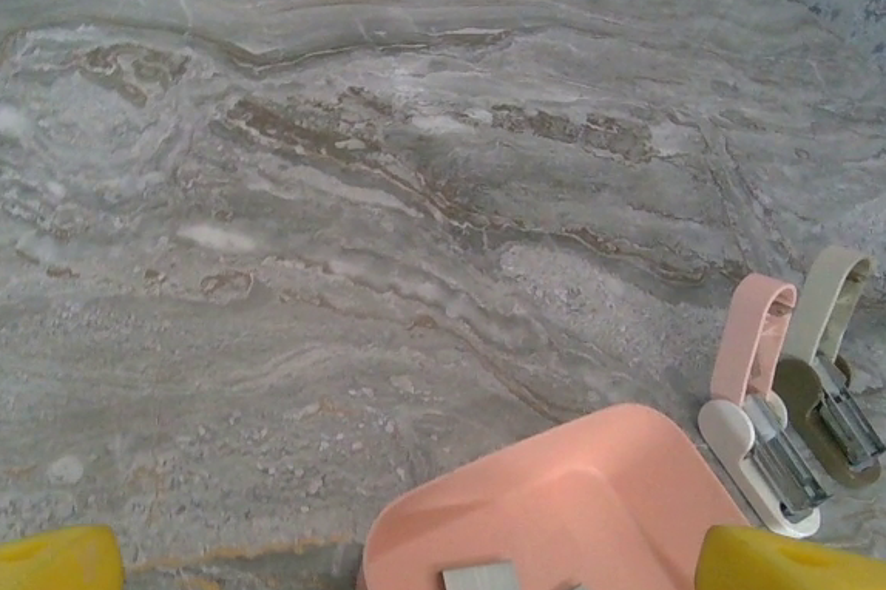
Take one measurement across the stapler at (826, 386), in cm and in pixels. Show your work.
True size ≈ 10.5 cm
Edges: (818, 256), (833, 478)
Size in pixels = √((833 − 818)² + (478 − 256)²) = 223 px
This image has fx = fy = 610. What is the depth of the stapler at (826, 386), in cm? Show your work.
Distance = focal length × true size ÷ size in pixels = 610 × 10.5 ÷ 223 = 28.7 cm
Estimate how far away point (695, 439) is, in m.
0.28
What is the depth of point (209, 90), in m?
0.32
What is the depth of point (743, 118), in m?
0.46
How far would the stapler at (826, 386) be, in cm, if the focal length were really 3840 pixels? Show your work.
Distance = focal length × true size ÷ size in pixels = 3840 × 10.5 ÷ 223 = 180.8 cm
